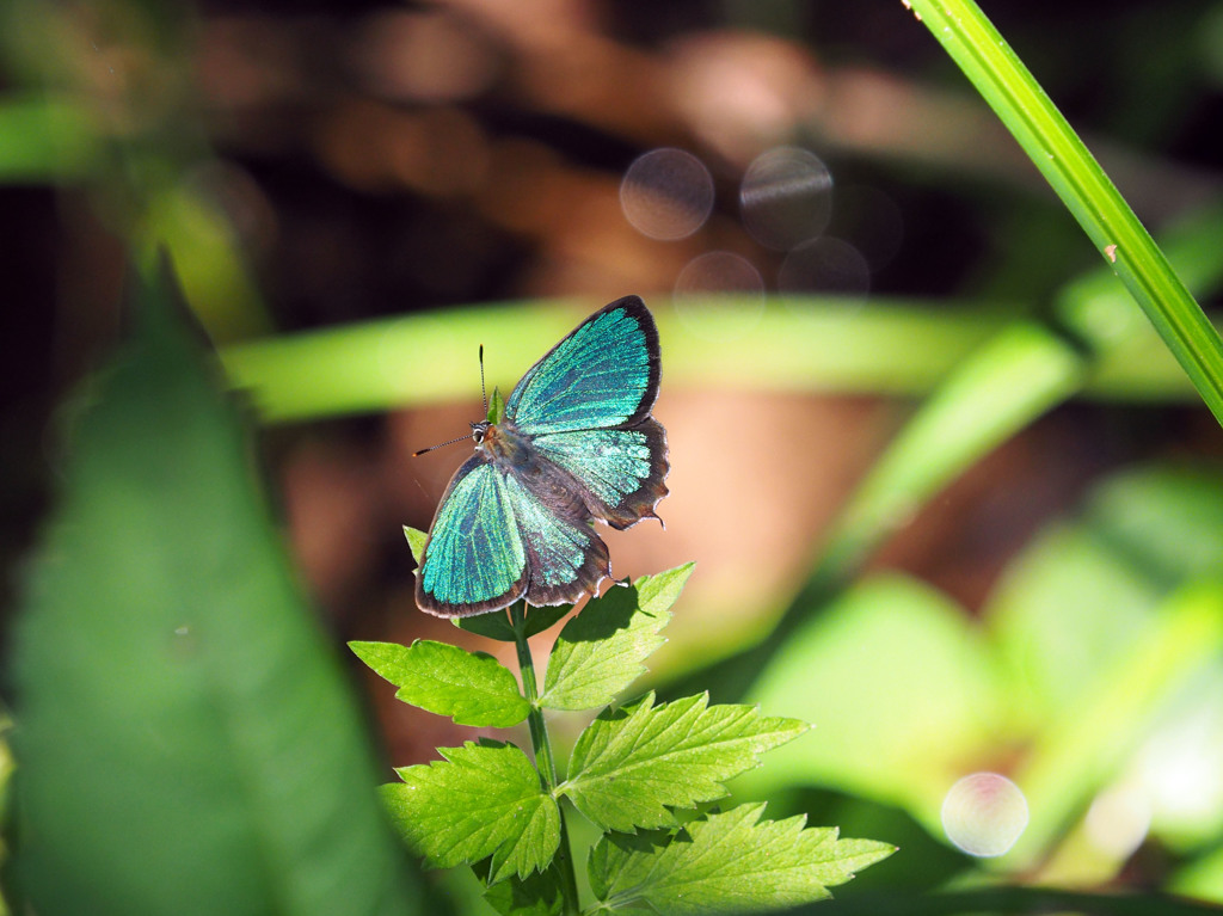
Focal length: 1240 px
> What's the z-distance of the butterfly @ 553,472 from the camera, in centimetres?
about 12.0 centimeters
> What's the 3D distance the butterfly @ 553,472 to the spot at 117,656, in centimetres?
about 5.4 centimeters
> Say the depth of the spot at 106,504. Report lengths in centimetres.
about 7.3 centimeters
